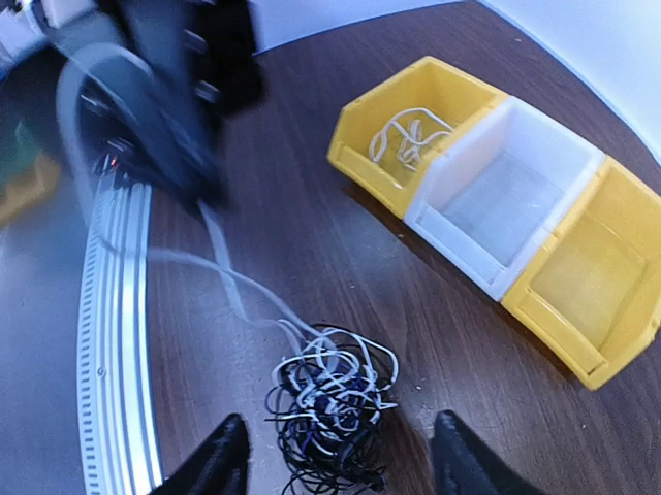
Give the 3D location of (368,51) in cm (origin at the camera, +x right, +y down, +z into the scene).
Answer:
(5.6, -33.6, 54.2)

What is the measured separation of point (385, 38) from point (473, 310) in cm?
50.4

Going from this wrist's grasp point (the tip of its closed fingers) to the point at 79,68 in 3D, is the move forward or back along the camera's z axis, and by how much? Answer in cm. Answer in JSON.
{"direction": "back", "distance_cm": 2.0}

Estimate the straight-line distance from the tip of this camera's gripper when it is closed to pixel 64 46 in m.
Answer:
0.143

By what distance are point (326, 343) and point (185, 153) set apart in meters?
0.267

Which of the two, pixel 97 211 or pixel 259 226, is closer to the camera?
pixel 259 226

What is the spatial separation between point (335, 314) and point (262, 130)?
11.73 inches

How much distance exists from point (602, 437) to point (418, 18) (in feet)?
2.386

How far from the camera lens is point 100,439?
0.993 feet

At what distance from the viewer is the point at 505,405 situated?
25.8 cm

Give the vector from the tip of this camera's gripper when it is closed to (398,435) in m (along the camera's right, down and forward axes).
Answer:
(0.052, 0.109, 0.175)

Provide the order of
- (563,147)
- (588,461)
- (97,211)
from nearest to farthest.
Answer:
(588,461) → (563,147) → (97,211)

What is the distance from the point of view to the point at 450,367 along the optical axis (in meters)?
0.286

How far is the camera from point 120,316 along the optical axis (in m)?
0.380

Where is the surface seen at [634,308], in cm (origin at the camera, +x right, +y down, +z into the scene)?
(27.2, 5.8, 23.4)

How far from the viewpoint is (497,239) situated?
332 mm

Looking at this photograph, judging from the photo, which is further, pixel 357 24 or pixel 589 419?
pixel 357 24

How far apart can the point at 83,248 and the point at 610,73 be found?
0.872 meters

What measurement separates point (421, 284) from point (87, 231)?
50.9 cm

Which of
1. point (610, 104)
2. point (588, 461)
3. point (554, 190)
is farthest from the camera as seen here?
point (610, 104)

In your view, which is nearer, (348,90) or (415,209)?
(415,209)

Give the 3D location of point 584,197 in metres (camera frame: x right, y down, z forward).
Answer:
(0.218, -0.042, 0.252)

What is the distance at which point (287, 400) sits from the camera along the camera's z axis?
0.300 meters

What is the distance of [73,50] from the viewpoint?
0.072 meters

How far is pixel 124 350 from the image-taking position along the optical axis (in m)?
0.356

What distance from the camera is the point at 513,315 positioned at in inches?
10.64

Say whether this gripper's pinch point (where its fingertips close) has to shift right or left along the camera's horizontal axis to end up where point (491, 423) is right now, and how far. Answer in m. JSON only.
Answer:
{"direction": "right", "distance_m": 0.132}
